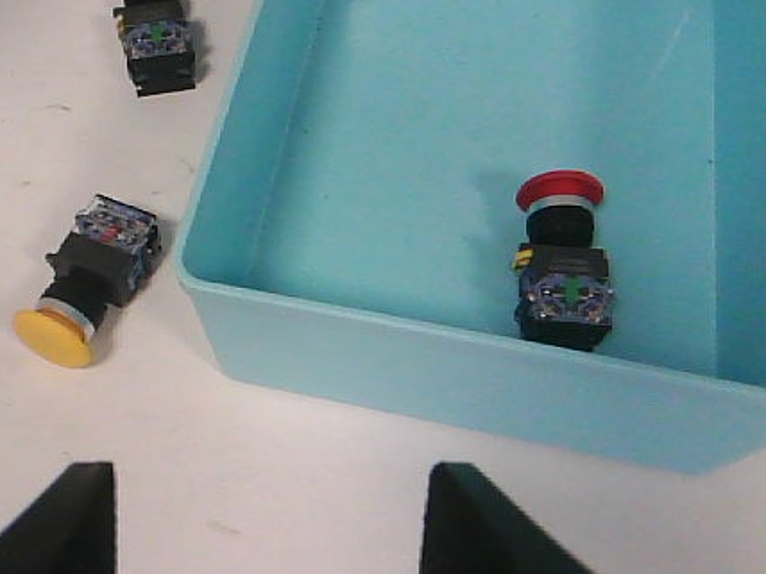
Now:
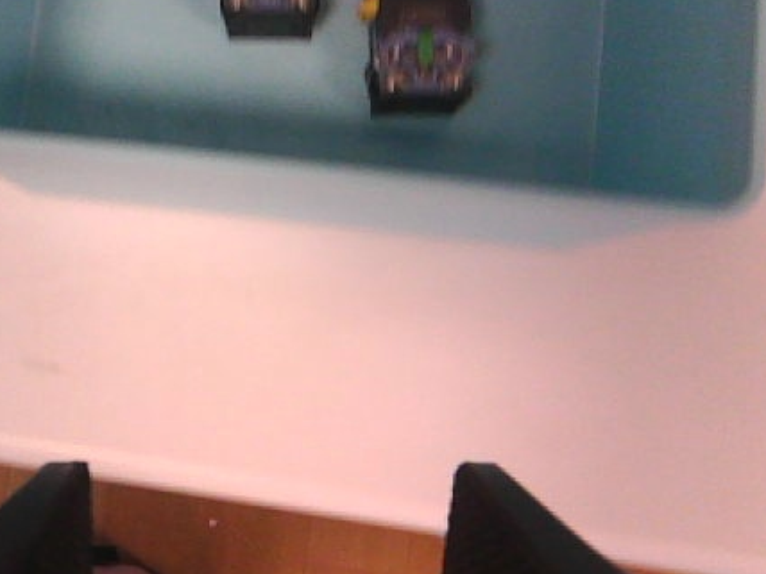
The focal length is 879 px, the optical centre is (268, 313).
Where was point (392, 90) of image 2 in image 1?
[544, 318]
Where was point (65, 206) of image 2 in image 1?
[257, 393]
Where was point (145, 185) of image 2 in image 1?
[343, 366]
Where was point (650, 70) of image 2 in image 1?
[765, 317]
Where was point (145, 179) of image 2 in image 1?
[349, 357]
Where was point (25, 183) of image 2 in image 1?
[235, 366]
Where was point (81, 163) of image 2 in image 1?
[309, 331]
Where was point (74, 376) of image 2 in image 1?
[250, 537]
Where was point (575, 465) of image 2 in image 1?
out of view
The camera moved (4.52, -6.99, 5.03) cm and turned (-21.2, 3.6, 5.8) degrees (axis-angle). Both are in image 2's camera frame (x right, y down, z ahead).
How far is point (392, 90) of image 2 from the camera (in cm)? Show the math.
Match in image 1: (544, 318)
Lens distortion: small
Without the rotation = (544, 318) rotated by (21.2, -3.6, -5.8) degrees = (484, -47)
Parallax in y = -47 - 90 = -137 px
Pixels from centre = -47 - 313 = -360 px
Depth = (focal length * move down - pixels from centre * move ahead) / parallax = (879 * (-6.99) - (-360) * 5.03) / (-137) = (-6144.21 - (-1810.8)) / (-137) = -4333.41 / (-137) = 31.6 cm
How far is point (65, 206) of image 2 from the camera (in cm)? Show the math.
Match in image 1: (257, 393)
Lens distortion: small
Without the rotation = (257, 393) rotated by (21.2, -3.6, -5.8) degrees = (191, 65)
Parallax in y = 65 - 206 = -141 px
Pixels from centre = 65 - 313 = -248 px
Depth = (focal length * move down - pixels from centre * move ahead) / parallax = (879 * (-6.99) - (-248) * 5.03) / (-141) = (-6144.21 - (-1247.44)) / (-141) = -4896.77 / (-141) = 34.7 cm
